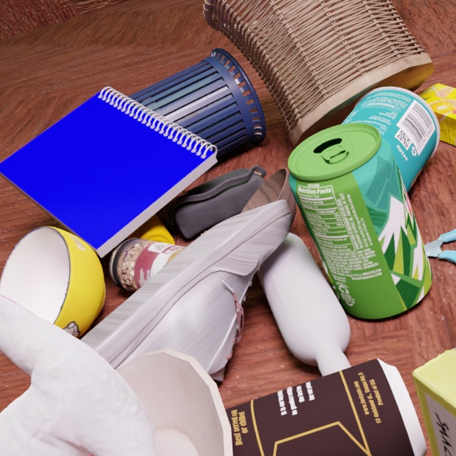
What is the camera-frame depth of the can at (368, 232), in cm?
56.4
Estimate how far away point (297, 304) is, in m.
0.541
